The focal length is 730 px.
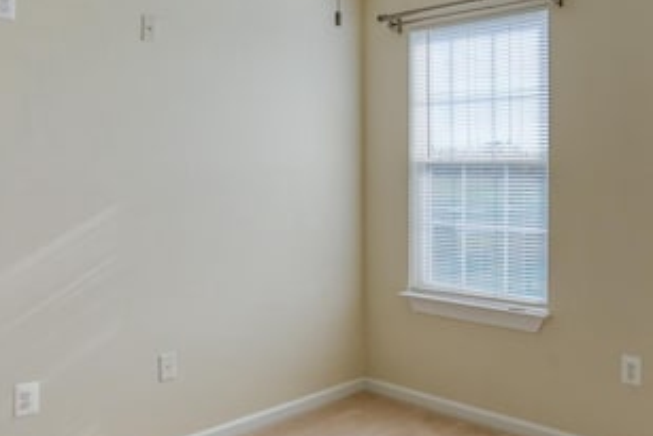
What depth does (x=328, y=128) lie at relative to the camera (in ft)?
13.8

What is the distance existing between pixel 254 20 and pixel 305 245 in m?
1.25

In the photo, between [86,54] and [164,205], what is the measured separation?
76 cm

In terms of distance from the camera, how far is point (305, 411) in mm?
4151

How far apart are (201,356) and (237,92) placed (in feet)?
4.35

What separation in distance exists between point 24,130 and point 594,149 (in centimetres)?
245

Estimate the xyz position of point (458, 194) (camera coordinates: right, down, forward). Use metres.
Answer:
(0.73, -0.13, 3.95)

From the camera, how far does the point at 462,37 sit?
384 cm

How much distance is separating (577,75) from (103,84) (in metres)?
2.15

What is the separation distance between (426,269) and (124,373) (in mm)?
1656

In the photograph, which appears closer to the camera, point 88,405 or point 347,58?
point 88,405

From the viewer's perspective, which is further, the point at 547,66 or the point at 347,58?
the point at 347,58

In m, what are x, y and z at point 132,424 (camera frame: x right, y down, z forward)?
(-0.86, 0.93, 3.53)

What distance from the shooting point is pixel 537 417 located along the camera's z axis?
358cm

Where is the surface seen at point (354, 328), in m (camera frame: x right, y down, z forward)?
(0.18, 0.66, 4.44)

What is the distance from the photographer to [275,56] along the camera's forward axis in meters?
3.94

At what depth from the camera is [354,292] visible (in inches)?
174

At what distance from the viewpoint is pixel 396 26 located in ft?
13.4

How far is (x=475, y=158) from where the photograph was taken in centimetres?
383

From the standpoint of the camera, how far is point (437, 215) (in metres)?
4.07

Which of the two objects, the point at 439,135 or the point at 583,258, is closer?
the point at 583,258
